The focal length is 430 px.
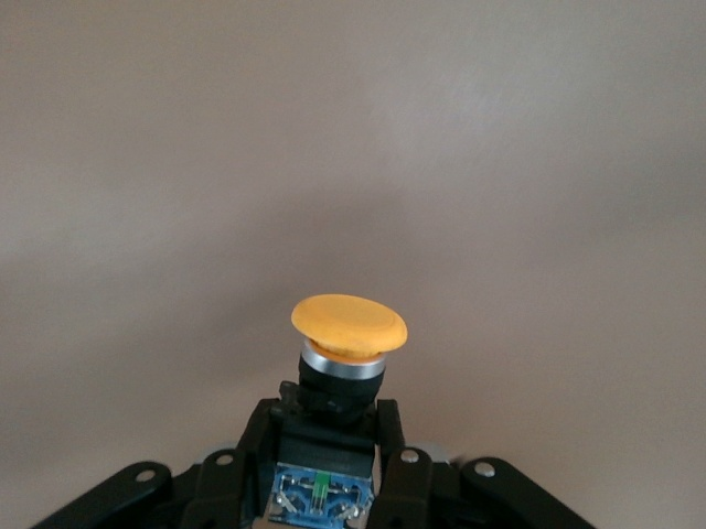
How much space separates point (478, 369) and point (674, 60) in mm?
313

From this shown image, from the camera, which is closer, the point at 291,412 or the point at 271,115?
the point at 291,412

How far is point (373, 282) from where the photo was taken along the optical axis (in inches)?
15.86

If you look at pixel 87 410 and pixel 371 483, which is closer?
pixel 371 483

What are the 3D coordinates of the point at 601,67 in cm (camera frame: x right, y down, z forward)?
(20.4, -16.5, 35.0)

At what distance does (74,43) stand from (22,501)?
0.49 m

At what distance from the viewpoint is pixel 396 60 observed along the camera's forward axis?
1.169ft

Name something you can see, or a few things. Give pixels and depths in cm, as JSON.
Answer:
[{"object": "button", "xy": [350, 327], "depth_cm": 14.3}]

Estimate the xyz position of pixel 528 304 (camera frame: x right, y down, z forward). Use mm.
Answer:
(163, 36, 401)

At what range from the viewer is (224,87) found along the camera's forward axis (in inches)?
14.50

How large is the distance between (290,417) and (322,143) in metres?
0.28

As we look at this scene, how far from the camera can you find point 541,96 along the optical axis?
1.173 ft

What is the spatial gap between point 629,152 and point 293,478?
379 millimetres

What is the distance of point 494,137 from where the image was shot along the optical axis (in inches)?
14.45

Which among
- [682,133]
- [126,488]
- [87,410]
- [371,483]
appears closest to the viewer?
[126,488]

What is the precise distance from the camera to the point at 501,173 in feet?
1.23

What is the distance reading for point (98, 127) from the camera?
38.2cm

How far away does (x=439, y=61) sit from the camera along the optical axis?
355 mm
